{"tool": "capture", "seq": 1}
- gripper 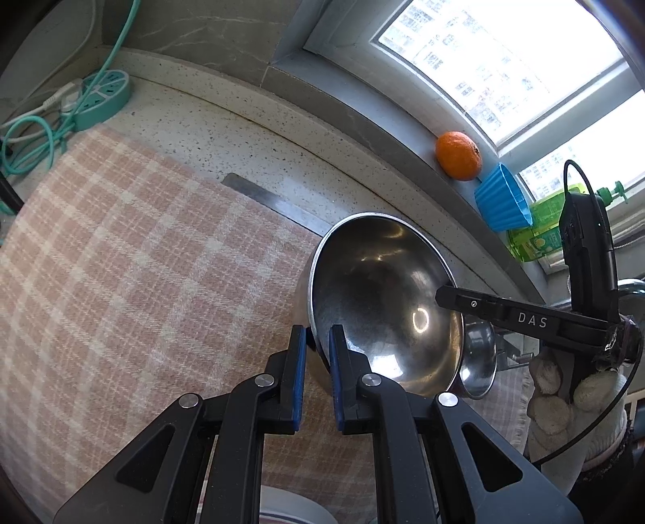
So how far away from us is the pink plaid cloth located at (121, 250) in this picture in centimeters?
15.1
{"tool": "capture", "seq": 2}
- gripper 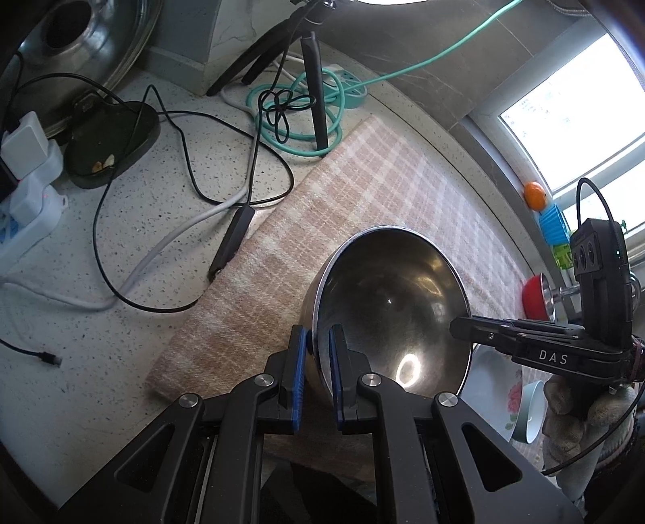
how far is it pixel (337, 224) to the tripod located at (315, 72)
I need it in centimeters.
17.1
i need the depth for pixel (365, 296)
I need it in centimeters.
19.3
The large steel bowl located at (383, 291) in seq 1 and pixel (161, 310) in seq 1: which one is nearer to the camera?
pixel (161, 310) in seq 1
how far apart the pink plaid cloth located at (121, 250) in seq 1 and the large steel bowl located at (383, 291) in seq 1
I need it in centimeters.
21.7
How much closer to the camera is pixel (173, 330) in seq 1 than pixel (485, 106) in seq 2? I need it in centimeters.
24.1
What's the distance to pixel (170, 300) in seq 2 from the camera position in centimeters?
18.5
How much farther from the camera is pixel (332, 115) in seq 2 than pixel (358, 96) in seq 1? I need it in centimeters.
6.3
